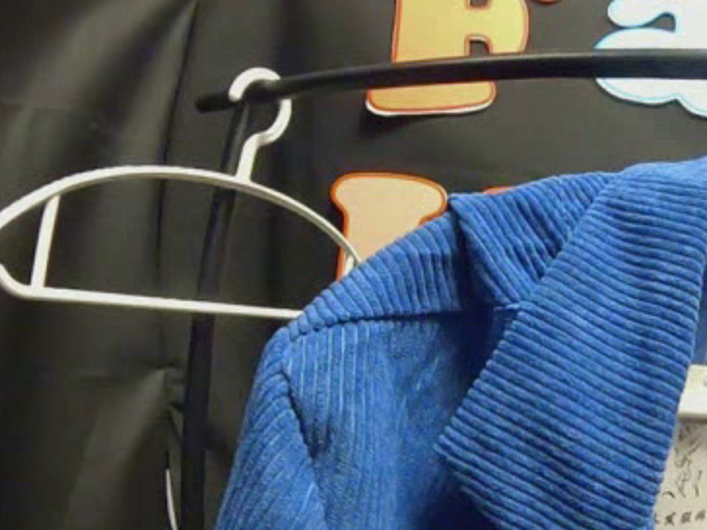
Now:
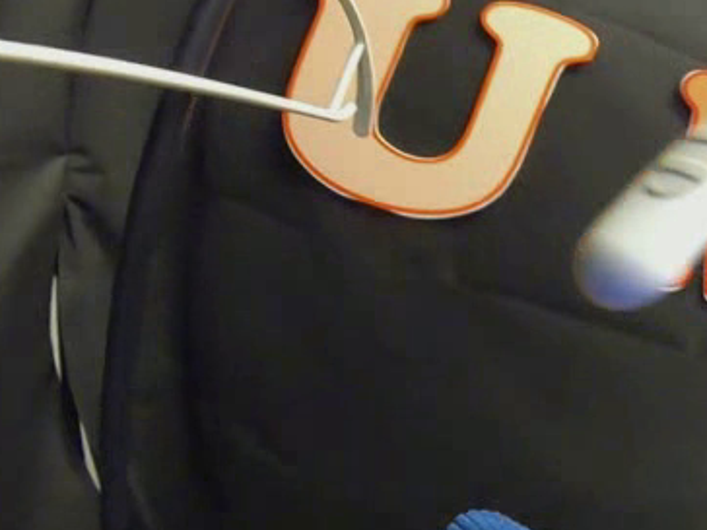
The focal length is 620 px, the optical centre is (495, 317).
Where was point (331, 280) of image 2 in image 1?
hidden
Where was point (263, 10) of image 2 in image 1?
[301, 228]
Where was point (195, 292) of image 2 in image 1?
hidden
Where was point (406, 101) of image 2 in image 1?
hidden
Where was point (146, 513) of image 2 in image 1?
out of view
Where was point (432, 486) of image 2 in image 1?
out of view
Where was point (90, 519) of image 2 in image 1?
out of view
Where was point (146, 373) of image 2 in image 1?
out of view
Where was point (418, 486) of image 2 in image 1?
out of view
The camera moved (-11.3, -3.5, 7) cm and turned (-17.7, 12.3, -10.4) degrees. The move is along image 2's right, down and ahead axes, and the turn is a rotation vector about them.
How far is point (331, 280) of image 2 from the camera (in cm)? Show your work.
Same point in image 1: hidden, so can't triangulate
Depth by eye ≈ 71.1 cm
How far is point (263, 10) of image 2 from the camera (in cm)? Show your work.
Same point in image 1: (301, 228)
Lens distortion: too large to triangulate
Depth by eye ≈ 58.6 cm
